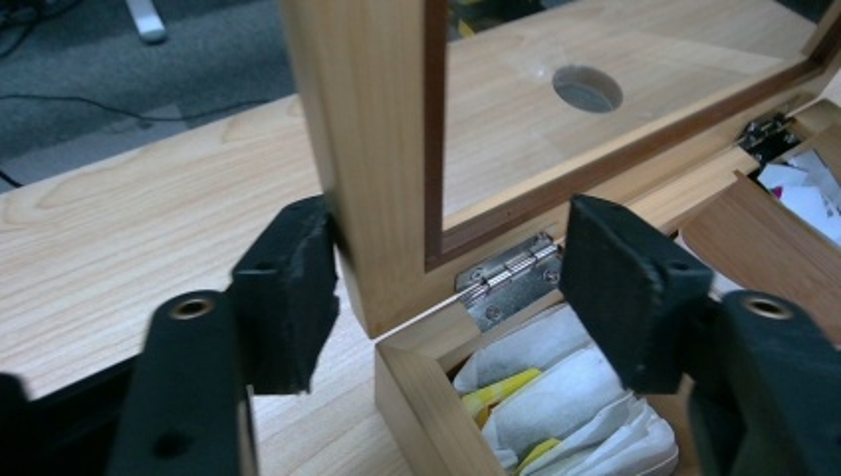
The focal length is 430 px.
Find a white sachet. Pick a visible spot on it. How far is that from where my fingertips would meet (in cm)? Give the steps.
Where the fingertips would meet: pixel (439, 219), depth ≈ 10.8 cm
White sachet: pixel (558, 401), depth ≈ 13.8 cm
Ahead = object depth - fingertip depth = 13.8 - 10.8 = 3.0 cm
Right of the fingertips ≈ 4.0 cm
Down from the fingertips ≈ 5.7 cm
Total distance = sqrt(ahead^2 + right^2 + down^2) = sqrt(3.0^2 + 4.0^2 + 5.7^2) = 7.6 cm
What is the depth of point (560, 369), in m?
0.140
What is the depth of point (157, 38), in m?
1.256
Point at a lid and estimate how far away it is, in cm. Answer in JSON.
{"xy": [663, 70], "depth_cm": 32.1}
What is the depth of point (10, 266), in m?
0.194
